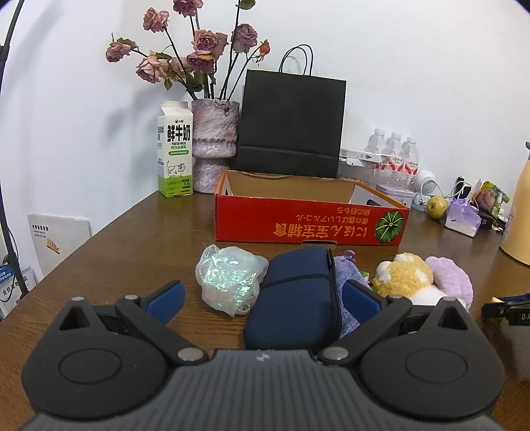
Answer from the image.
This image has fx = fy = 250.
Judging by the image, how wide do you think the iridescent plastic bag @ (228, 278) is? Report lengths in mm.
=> 62
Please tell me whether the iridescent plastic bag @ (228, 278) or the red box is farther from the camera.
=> red box
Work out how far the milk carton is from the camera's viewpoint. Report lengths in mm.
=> 546
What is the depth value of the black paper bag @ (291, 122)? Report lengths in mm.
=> 578
